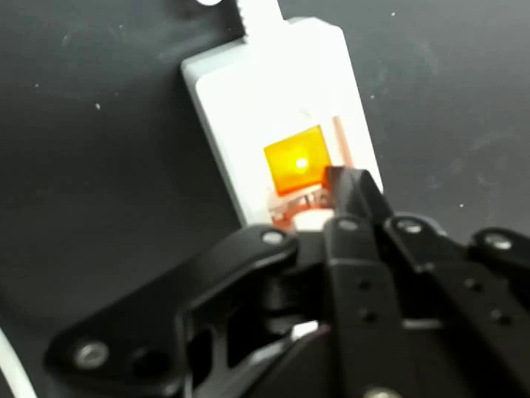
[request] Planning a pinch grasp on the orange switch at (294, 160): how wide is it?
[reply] 2.1 cm
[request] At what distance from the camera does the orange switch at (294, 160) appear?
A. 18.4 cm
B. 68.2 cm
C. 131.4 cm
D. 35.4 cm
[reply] A.
